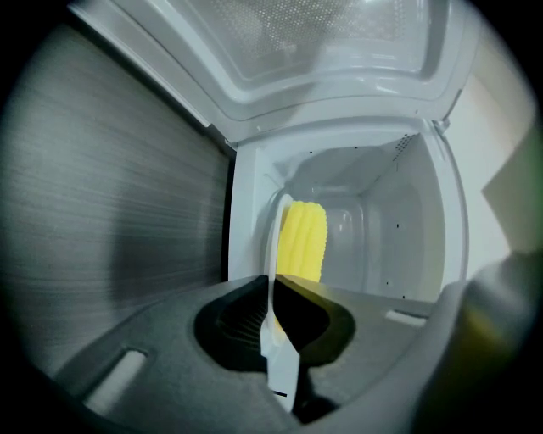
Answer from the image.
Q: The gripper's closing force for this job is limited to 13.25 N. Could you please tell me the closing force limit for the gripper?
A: 13.25 N
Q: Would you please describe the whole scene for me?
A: The view looks into an open white microwave, with its door swung out at the top of the picture. A gripper with dark pads holds a white plate, and a yellow corn cob sits next to it. A grey surface with fine streaks fills the left side.
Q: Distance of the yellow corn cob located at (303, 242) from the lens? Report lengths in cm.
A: Its depth is about 12.1 cm.
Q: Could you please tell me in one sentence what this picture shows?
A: A gripper is holding a white plate on edge, with a yellow corn cob beside it, over the inside of an open microwave.
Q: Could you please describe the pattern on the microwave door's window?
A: It has a fine mesh pattern of small dots.
